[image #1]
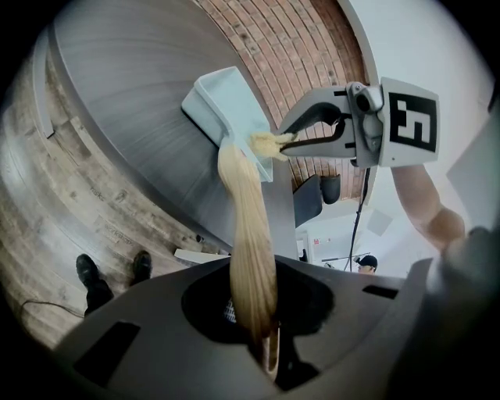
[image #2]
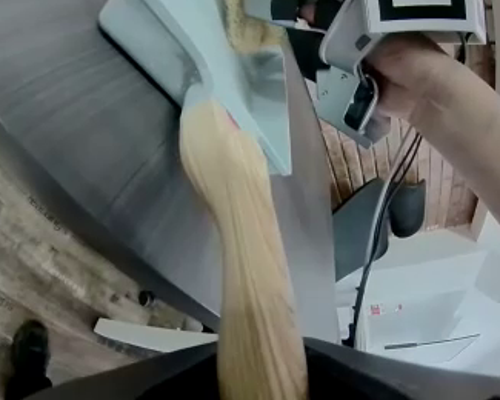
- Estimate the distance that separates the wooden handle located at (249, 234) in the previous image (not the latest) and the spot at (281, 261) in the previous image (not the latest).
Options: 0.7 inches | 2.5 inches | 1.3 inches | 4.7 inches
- 1.3 inches
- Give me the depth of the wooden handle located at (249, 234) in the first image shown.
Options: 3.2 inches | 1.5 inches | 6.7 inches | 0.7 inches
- 3.2 inches
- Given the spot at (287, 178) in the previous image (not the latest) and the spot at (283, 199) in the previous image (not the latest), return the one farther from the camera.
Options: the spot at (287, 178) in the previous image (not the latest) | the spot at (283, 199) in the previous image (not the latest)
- the spot at (287, 178) in the previous image (not the latest)
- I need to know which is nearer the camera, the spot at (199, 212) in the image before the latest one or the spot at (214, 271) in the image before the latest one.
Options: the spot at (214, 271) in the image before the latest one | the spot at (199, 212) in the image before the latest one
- the spot at (214, 271) in the image before the latest one
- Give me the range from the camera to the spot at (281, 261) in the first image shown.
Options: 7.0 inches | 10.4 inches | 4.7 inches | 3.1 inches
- 3.1 inches
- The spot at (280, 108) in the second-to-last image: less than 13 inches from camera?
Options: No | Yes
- No
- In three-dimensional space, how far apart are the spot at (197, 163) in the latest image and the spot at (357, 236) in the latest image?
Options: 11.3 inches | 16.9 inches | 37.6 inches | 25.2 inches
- 37.6 inches
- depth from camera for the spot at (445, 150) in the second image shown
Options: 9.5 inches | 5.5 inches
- 5.5 inches
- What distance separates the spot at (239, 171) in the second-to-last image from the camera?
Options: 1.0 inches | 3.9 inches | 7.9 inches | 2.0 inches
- 3.9 inches
